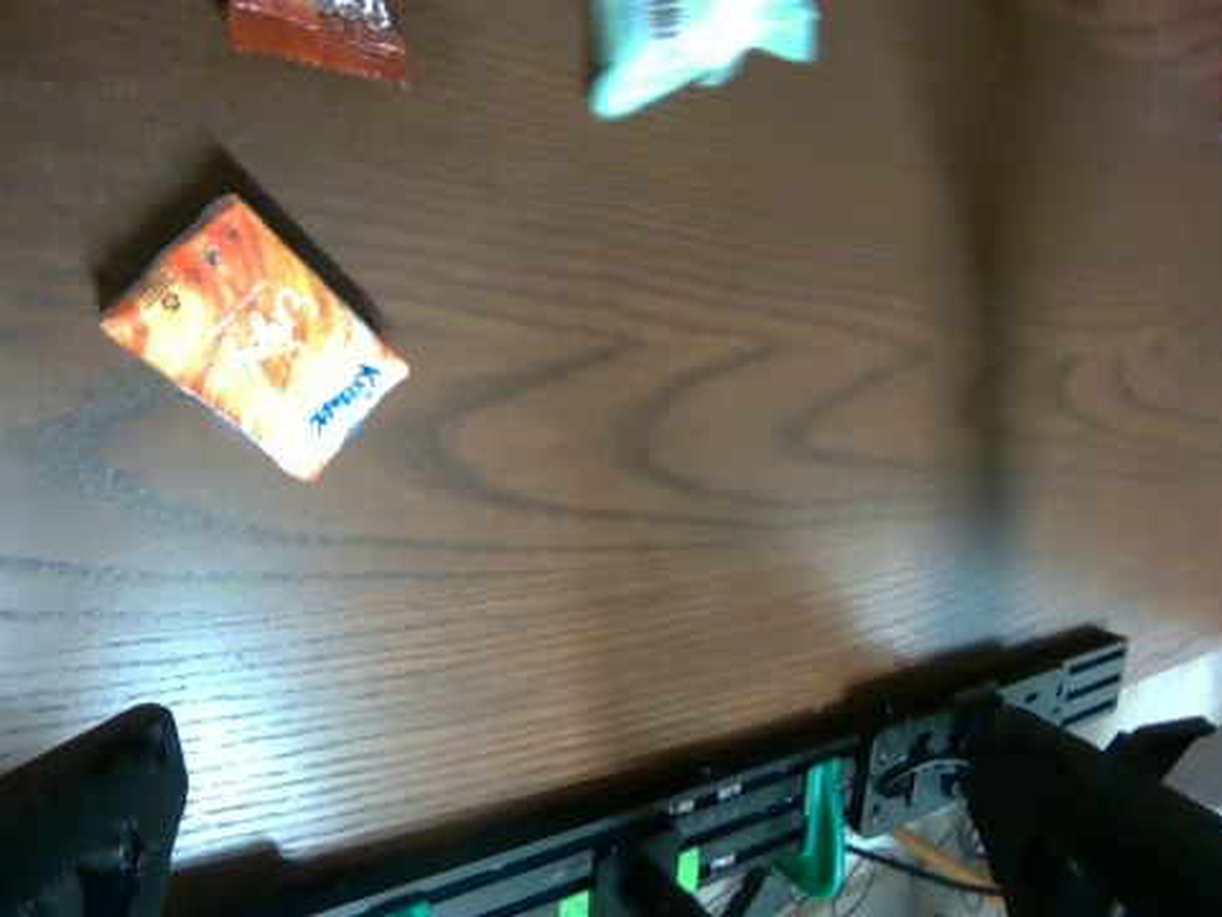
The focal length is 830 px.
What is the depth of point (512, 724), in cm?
35.1
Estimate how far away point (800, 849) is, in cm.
45.7
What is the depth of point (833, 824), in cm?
44.9
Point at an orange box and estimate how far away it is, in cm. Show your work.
Pixel: (230, 317)
Opposite edges: (162, 254), (344, 436)
Size in the image = sqrt((344 - 162)^2 + (436 - 254)^2) = 257 px
Actual size ≈ 7.2 cm
Depth = focal length * actual size / size in the image = 830 * 7.2 / 257 = 23.3 cm
